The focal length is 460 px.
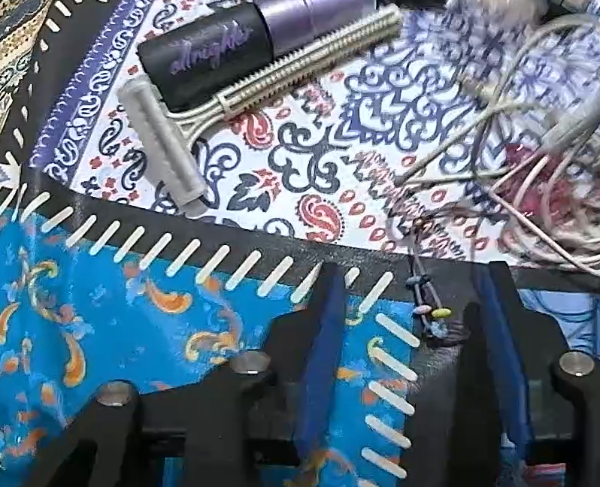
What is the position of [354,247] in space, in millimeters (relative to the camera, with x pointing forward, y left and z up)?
(140, -16, -1)

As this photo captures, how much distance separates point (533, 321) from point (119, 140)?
0.472ft

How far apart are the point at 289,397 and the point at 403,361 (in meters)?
0.06

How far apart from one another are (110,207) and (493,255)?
128mm

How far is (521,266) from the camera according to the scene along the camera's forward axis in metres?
0.13

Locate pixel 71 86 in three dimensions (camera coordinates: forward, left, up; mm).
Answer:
(162, 95, 56)

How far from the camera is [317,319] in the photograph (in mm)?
101

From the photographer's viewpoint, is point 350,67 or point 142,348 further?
point 350,67

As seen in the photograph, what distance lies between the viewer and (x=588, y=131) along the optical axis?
0.449 ft

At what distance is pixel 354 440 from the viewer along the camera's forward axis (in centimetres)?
12.5

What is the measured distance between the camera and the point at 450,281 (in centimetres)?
13.4

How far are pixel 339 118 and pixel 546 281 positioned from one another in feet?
0.29

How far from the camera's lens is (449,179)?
143mm

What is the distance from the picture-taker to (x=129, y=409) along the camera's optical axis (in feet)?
0.26

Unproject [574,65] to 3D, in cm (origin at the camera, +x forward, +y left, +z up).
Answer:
(15.2, -11.0, 7.1)

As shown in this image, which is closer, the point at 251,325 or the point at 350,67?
the point at 251,325

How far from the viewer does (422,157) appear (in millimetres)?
146

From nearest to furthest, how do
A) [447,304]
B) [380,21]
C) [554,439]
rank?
[554,439] → [447,304] → [380,21]

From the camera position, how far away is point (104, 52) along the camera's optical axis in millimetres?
169

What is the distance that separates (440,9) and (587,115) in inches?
2.93

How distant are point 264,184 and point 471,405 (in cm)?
9.3

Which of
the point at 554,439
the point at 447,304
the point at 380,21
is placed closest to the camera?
the point at 554,439
